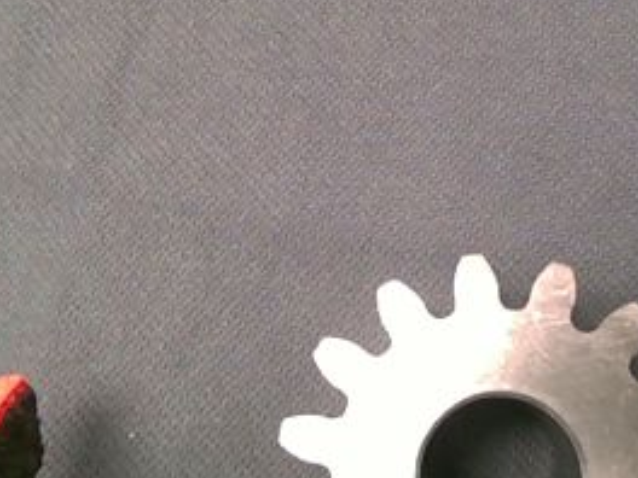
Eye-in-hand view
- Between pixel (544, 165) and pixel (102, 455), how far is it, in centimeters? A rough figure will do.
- 6 cm
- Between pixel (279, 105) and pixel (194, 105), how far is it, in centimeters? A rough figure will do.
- 1 cm
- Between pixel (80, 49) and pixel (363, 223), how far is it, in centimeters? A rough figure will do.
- 4 cm
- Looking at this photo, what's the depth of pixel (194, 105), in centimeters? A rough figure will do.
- 12 cm
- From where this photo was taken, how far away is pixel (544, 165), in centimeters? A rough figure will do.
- 11 cm
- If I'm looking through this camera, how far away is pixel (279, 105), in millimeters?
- 120 mm
